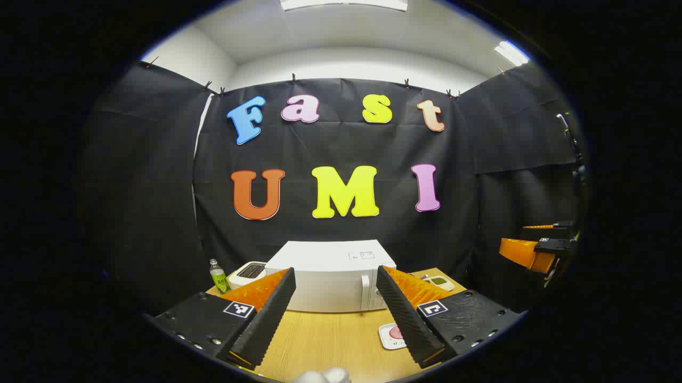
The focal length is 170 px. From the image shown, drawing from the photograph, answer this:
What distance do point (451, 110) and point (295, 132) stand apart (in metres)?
1.04

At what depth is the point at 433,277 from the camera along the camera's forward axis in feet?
1.95

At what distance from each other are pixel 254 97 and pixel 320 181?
0.75 meters

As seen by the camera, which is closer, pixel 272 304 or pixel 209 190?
pixel 272 304

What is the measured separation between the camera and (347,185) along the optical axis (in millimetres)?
850

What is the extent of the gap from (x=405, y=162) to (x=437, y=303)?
89.6 centimetres

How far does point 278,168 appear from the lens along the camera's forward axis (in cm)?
82.0

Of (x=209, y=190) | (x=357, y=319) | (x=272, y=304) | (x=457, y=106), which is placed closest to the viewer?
(x=272, y=304)

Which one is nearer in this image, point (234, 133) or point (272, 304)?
point (272, 304)

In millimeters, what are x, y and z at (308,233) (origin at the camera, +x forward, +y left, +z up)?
(819, 163, -222)

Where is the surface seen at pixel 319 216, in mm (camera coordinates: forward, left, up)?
(831, 106, -124)

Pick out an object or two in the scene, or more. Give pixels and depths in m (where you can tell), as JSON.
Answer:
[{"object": "wooden table", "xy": [319, 340]}, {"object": "small green-labelled bottle", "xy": [218, 276], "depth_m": 0.432}, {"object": "white toaster", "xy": [248, 273], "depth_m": 0.473}, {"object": "white microwave oven", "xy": [330, 276], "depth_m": 0.414}]

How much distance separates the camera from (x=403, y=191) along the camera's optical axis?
0.86 meters

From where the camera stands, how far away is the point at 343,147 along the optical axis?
0.86m

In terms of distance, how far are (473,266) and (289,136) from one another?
1.47 metres

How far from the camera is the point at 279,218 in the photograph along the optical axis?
2.628ft

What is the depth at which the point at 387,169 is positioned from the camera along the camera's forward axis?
2.836 feet

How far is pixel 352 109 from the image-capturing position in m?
0.86
